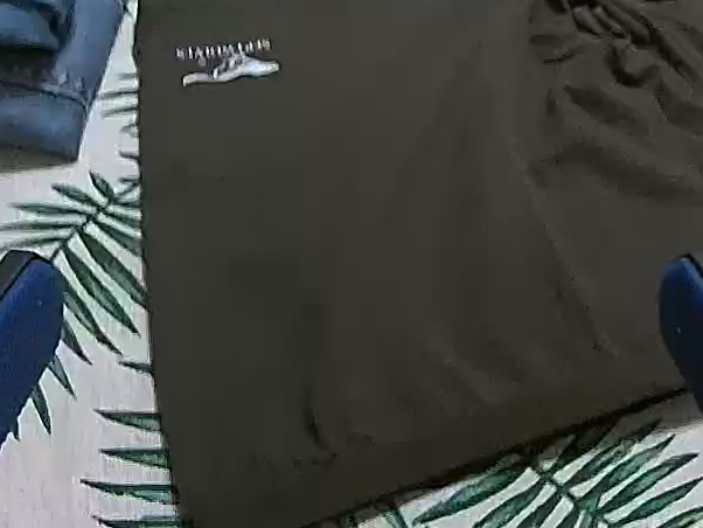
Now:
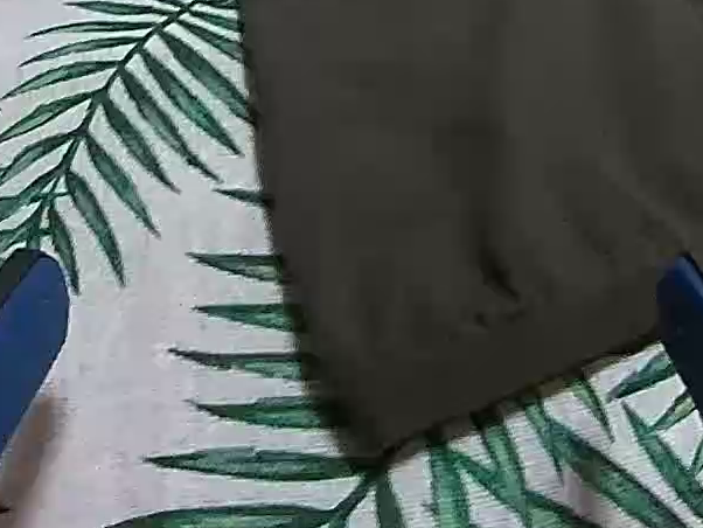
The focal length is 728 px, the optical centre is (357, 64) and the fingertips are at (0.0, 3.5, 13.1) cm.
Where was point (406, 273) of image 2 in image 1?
[244, 432]
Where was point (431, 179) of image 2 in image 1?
[279, 353]
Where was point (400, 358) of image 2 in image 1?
[236, 494]
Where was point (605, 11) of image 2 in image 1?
[450, 191]
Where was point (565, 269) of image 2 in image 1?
[374, 427]
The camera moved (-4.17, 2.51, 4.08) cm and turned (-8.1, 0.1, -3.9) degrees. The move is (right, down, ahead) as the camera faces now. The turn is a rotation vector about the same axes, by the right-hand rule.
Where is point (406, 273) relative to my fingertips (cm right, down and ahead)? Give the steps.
Same point in image 1: (244, 432)
Lens distortion: too large to triangulate
Depth by eye ≈ 13.6 cm
Right of the camera = (x - centre x) · depth / focal length = (406 - 357) · 13.6 / 728 = 0.9 cm
Down from the camera = (y - centre y) · depth / focal length = (273 - 64) · 13.6 / 728 = 3.9 cm
From the fingertips = (right, down, depth) - fingertips = (0.9, 3.9, 13.6) - (0.0, 3.5, 13.1) = (0.9, 0.4, 0.5) cm
Would the fingertips close on that exact spot? yes
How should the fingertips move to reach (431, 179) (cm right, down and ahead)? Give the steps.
Same point in image 1: (279, 353)
Lens distortion: noticeable, but triangulation still works here
Corrected for the turn = (279, 353) rotated by (8.1, -0.1, 3.9) degrees = (266, 234)
Shift in x = 266 - 431 = -165 px
Pixels from centre = 266 - 357 = -91 px
Depth = (focal length · move right - pixels from centre · move ahead) / shift = (728 · (-4.17) - (-91) · 4.08) / (-165) = (-3035.76 - (-371.28)) / (-165) = -2664.48 / (-165) = 16.1 cm
Right of the camera = (x - centre x) · depth / focal length = (431 - 357) · 16.1 / 728 = 1.6 cm
Down from the camera = (y - centre y) · depth / focal length = (179 - 64) · 16.1 / 728 = 2.5 cm
From the fingertips = (right, down, depth) - fingertips = (1.6, 2.5, 16.1) - (0.0, 3.5, 13.1) = (1.6, -1.0, 3.0) cm
Would the fingertips close on that exact spot? no
